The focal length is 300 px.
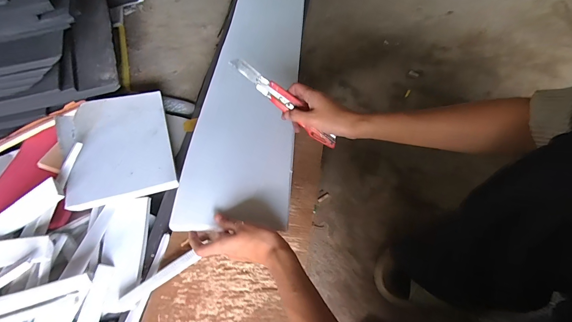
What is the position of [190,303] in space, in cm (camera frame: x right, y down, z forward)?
(-14.2, 21.3, 45.2)

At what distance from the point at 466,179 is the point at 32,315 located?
2.457 feet

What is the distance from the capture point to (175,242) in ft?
1.595

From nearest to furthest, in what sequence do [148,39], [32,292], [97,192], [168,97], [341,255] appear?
[32,292], [97,192], [341,255], [168,97], [148,39]

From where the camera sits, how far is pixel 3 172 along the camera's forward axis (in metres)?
0.569

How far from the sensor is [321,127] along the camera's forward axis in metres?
0.416

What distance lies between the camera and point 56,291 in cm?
40.6

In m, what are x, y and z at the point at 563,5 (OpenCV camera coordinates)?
(0.819, -0.458, 0.875)

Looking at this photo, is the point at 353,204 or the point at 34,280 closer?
the point at 34,280

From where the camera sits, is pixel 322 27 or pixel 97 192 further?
pixel 322 27

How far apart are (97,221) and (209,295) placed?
214mm

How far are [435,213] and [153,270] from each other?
0.507m

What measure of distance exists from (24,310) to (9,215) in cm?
15.5

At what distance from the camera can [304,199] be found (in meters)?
0.521

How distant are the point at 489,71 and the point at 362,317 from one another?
26.11 inches

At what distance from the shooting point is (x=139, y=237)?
1.628 feet

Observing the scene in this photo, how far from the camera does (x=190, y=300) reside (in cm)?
45.4

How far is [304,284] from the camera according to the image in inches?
13.00

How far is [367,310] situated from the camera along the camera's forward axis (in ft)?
1.674

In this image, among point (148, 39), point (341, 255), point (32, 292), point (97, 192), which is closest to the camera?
point (32, 292)

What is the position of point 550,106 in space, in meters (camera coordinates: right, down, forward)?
(0.259, -0.053, 0.291)

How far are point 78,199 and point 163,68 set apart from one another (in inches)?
15.03

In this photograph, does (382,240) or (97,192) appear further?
(382,240)
